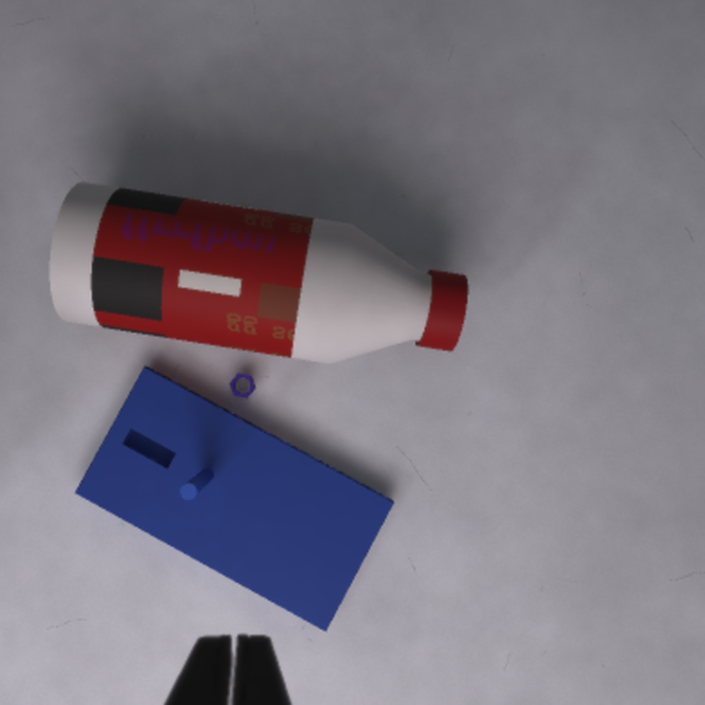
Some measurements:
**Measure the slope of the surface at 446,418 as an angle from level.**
About 0°.

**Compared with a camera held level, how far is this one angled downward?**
About 84°.

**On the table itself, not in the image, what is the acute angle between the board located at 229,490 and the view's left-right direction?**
About 28°.

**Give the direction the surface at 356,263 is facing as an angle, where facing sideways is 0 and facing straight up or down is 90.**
About 59°.

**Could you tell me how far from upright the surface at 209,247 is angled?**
About 79°.

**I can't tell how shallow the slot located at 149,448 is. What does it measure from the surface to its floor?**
About 6 mm.

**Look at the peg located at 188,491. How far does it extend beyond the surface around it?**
About 47 mm.

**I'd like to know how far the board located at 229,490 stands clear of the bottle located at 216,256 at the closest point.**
About 17 mm.

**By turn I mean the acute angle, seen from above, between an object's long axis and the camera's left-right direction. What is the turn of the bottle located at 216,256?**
About 9°.

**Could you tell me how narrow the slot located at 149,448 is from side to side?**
About 7 mm.

